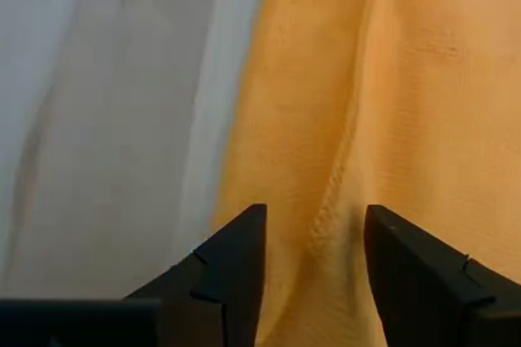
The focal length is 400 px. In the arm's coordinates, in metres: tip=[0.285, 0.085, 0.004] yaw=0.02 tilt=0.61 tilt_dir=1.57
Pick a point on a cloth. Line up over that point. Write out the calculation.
Cloth: at (314, 242)
Spot straight below the gripper: (317, 225)
Gap right in the image ≈ 0.000 m
Gap up in the image ≈ -0.004 m
Image right, in the arm's axes = (cos(yaw), sin(yaw)) = (cos(0.02), sin(0.02)) = (1.000, 0.020)
Image up, in the arm's axes = (-sin(yaw), cos(yaw)) = (-0.020, 1.000)
Move = gap right * image right + gap up * image up = 0.000 * (1.000, 0.020) + (-0.004) * (-0.020, 1.000) = (0.000, -0.004) m
New position = tip + move = (0.285, 0.085) + (0.000, -0.004) = (0.285, 0.081) m
Distance to move = sqrt(0.000^2 + (-0.004)^2) = 0.004 m
Already lined up (within 0.02 m)? 0.004 < 0.02, so yes
